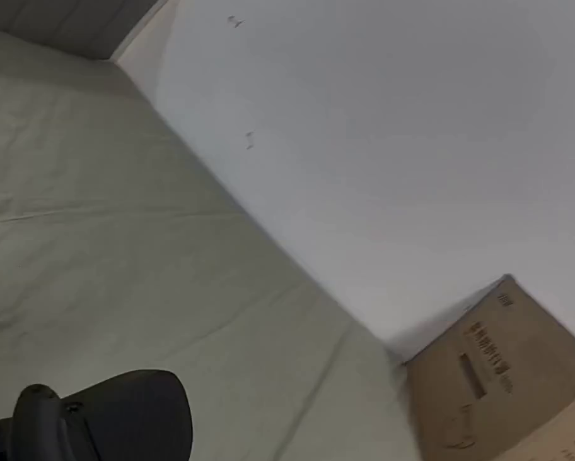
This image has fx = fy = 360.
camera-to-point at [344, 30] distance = 998 mm
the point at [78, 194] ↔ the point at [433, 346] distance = 1136 mm
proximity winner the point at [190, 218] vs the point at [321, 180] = the point at [190, 218]
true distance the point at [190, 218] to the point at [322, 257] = 492 mm
